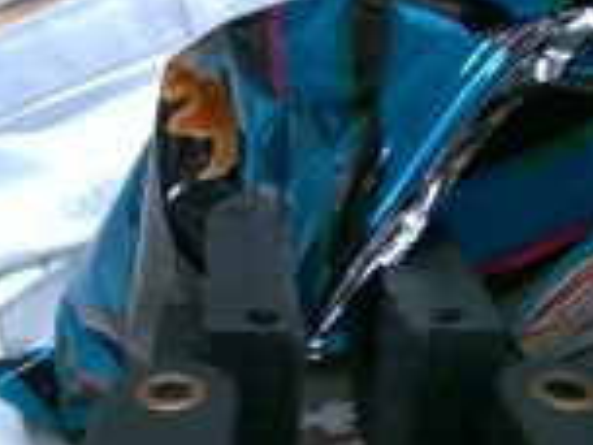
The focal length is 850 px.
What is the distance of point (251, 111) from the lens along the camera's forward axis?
13.1 cm

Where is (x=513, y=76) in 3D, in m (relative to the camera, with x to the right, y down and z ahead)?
(0.023, -0.015, 0.091)

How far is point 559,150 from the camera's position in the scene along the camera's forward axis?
9.6cm

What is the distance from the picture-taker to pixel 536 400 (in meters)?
0.072

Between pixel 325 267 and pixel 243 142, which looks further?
pixel 243 142

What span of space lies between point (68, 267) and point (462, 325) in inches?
8.60

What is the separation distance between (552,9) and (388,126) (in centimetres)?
2.2

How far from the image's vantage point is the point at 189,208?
140 millimetres

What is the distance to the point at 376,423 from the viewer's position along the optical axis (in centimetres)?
9.2

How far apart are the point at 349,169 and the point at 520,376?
0.109 ft

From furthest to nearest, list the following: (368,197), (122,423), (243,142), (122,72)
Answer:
(122,72), (243,142), (368,197), (122,423)

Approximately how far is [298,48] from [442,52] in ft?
0.108

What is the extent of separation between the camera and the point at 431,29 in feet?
0.317

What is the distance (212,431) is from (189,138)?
0.090 m

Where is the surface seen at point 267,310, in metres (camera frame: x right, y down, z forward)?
(-0.003, 0.008, 0.081)

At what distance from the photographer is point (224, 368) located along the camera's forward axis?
7.8 cm

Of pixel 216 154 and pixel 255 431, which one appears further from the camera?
pixel 216 154

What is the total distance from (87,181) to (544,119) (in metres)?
0.218

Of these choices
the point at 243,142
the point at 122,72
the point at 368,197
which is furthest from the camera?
the point at 122,72

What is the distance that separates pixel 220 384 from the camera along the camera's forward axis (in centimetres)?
7.2

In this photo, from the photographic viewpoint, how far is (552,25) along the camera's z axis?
0.299ft

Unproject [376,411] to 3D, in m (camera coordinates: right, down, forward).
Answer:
(0.008, 0.020, 0.092)

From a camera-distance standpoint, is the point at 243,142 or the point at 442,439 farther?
the point at 243,142
